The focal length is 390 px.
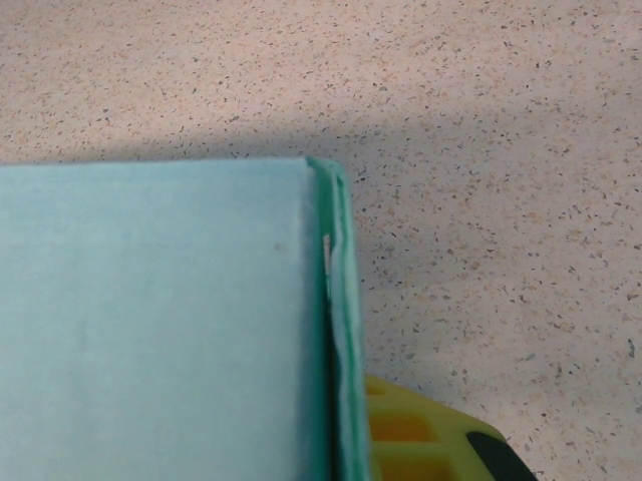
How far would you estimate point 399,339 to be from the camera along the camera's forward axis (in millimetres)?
190

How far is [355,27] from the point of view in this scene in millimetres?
282

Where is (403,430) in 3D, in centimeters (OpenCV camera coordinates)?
(1.5, 3.4, 7.2)

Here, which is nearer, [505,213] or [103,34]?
[505,213]

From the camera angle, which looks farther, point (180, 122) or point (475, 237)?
point (180, 122)

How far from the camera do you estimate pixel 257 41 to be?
295 mm

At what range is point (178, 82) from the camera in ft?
0.961

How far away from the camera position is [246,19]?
0.308 metres

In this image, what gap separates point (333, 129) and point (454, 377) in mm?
160

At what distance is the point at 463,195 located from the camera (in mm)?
214

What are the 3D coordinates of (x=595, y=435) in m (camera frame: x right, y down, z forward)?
(0.113, 0.079, 0.161)

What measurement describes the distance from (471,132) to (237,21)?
0.207 metres

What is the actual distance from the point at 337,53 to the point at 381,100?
5.6cm

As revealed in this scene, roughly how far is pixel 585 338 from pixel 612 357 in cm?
1.2

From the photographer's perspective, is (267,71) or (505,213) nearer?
(505,213)

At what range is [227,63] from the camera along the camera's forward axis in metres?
0.291

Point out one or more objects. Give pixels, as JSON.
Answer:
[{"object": "doubled-over side wall", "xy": [336, 320]}]

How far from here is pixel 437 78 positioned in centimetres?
24.9
